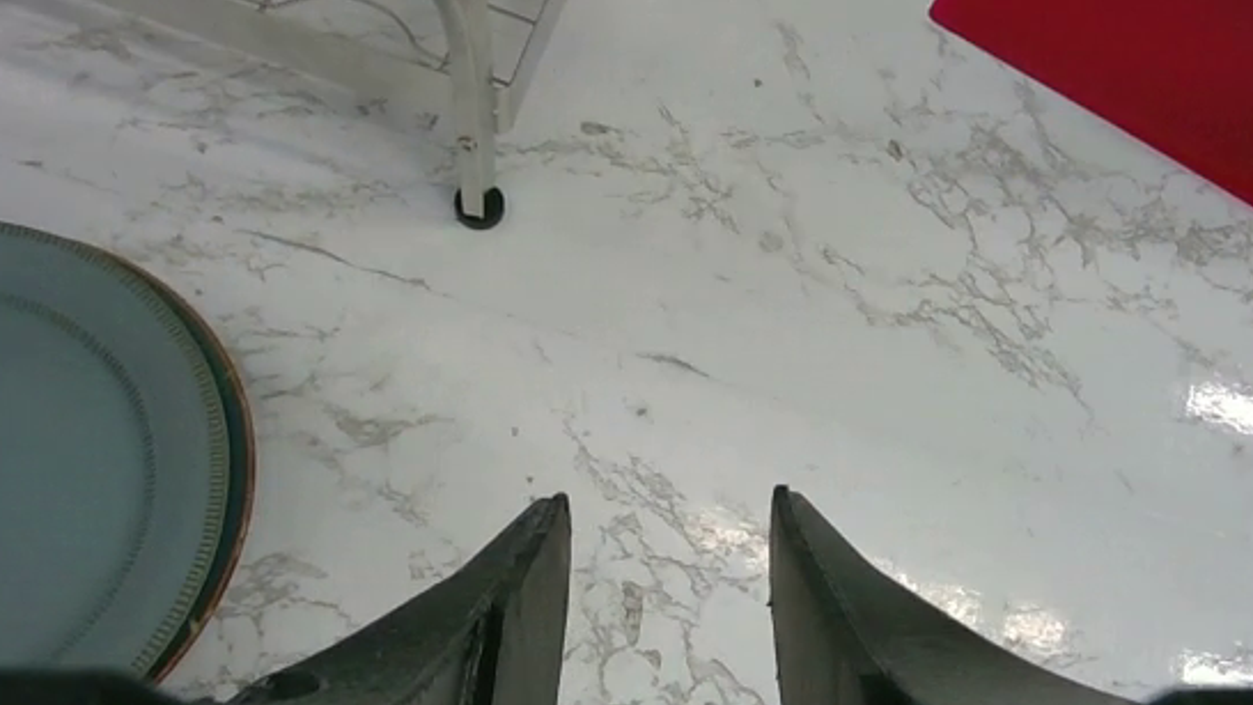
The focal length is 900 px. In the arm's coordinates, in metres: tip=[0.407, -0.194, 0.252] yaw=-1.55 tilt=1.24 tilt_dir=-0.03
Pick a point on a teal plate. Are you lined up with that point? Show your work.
Teal plate: at (79, 439)
Going straight down, the gripper lands at: (597, 651)
Offset right in the picture ≈ -0.202 m
Offset up in the picture ≈ 0.073 m
Picture right, in the arm's axes = (cos(yaw), sin(yaw)) = (cos(-1.55), sin(-1.55)) = (0.021, -1.000)
Picture up, in the arm's axes = (-sin(yaw), cos(yaw)) = (1.000, 0.021)
Move = offset right × picture right + offset up × picture up = -0.202 × (0.021, -1.000) + 0.073 × (1.000, 0.021) = (0.069, 0.204) m
Goal = tip + move = (0.407, -0.194) + (0.069, 0.204) = (0.476, 0.010) m
Distance to move = √(0.069² + 0.204²) = 0.215 m
Lined up (within 0.02 m)? 0.215 ≥ 0.02, so no
